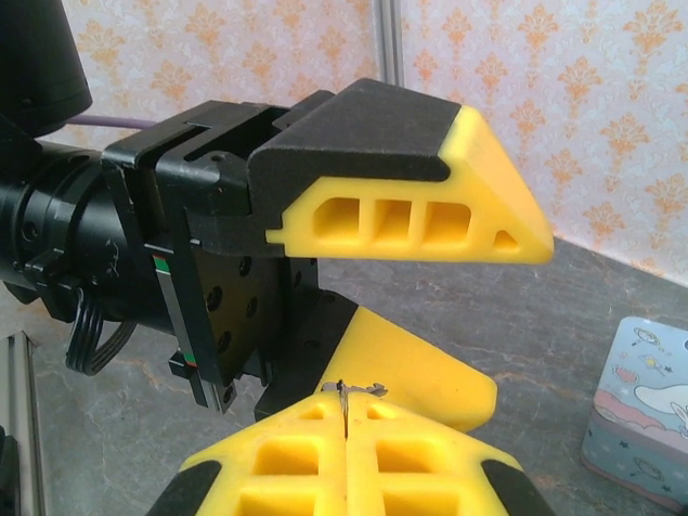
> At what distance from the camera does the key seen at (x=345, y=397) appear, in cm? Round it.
9 centimeters or so.
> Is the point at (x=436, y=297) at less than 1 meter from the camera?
yes
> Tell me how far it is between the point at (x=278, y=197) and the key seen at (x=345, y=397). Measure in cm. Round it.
Estimated: 4 centimeters.
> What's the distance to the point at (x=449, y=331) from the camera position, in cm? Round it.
Somewhere near 51 centimeters.
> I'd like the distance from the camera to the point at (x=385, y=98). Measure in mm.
106 millimeters, roughly.
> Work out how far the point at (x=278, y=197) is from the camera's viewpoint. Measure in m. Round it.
I'd estimate 0.09 meters.
